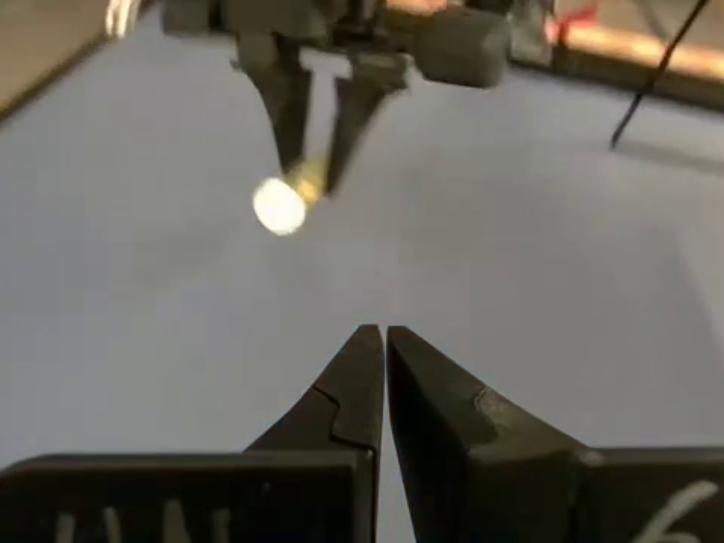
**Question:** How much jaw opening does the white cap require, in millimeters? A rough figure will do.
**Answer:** about 30 mm

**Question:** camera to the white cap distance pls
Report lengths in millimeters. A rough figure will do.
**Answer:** about 261 mm

